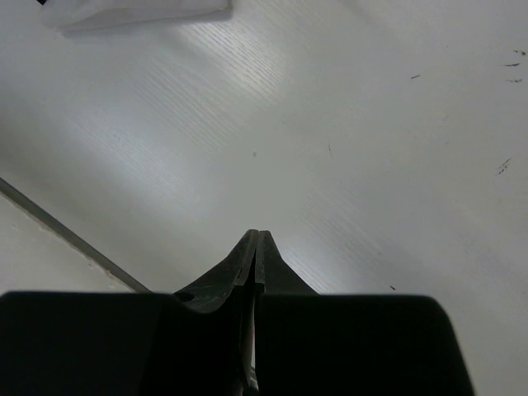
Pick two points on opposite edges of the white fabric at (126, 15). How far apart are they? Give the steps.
Actual size ≈ 13.1 cm
Endpoints: (41, 15), (196, 15)
Size in the image = 196 - 41 = 155 px
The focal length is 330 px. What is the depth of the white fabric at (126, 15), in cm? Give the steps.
Depth = focal length × actual size / size in the image = 330 × 13.1 / 155 = 27.9 cm
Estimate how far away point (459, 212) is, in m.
0.31
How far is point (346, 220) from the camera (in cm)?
32.1
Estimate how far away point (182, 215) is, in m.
0.34
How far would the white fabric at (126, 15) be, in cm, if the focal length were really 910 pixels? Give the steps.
Depth = focal length × actual size / size in the image = 910 × 13.1 / 155 = 76.9 cm
